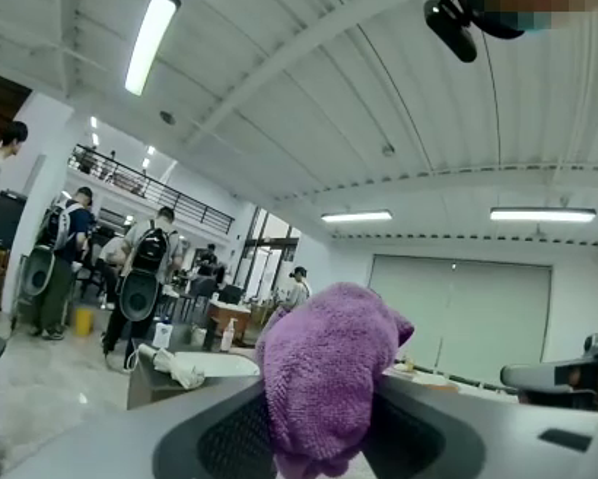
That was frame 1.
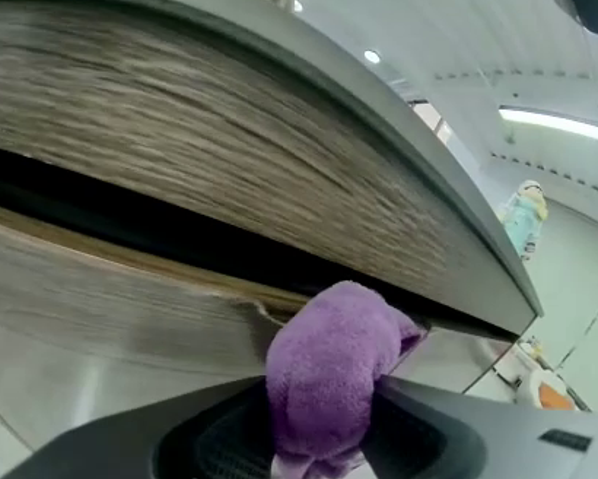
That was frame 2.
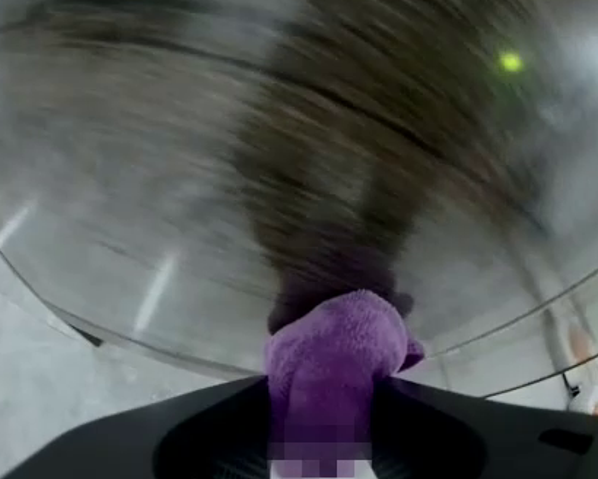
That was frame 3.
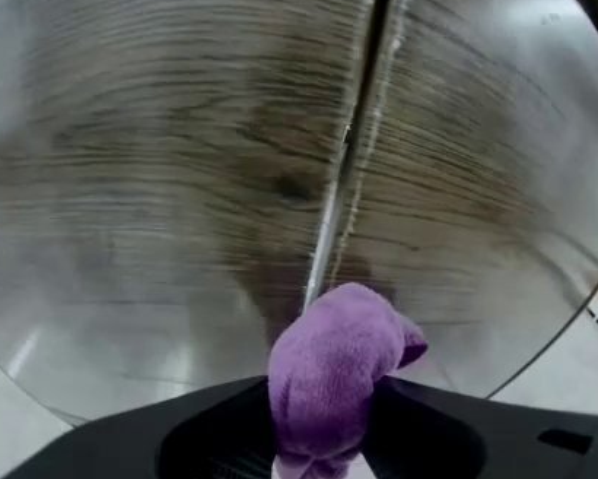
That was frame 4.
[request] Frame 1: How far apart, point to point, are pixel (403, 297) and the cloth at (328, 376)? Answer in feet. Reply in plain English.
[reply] distance from pixel (403, 297) to the cloth at (328, 376) is roughly 15.2 feet
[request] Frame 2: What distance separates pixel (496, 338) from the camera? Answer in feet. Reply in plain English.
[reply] The camera's distance to pixel (496, 338) comes out to 0.8 feet.
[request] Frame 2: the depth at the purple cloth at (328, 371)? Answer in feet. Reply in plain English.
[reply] The purple cloth at (328, 371) sits 0.2 feet from the camera.
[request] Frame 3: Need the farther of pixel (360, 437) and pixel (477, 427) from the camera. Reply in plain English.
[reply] Comparing pixel (360, 437) with pixel (477, 427), the object at greater depth is pixel (360, 437).
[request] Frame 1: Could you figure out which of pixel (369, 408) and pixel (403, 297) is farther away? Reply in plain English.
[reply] In terms of distance to the camera, between pixel (369, 408) and pixel (403, 297) the larger belongs to pixel (403, 297).
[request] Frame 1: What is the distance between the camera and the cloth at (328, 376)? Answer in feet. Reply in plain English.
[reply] Along the camera's viewing axis, the cloth at (328, 376) is 0.2 feet out.
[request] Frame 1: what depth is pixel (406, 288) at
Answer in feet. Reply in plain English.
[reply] From where the picture was taken, pixel (406, 288) is about 13.4 feet away.
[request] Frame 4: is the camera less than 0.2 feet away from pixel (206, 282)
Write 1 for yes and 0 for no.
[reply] 0
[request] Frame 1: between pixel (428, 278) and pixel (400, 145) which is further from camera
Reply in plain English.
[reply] In terms of distance to the camera, between pixel (428, 278) and pixel (400, 145) the larger belongs to pixel (428, 278).
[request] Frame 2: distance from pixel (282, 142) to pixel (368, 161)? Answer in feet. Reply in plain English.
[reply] Between pixel (282, 142) and pixel (368, 161), the distance is 0.1 feet.
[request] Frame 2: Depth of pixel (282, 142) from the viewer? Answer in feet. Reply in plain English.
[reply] The depth of pixel (282, 142) is 0.2 feet.
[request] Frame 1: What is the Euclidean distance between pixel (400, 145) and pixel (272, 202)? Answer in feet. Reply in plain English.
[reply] The actual distance between pixel (400, 145) and pixel (272, 202) is close to 8.6 feet.
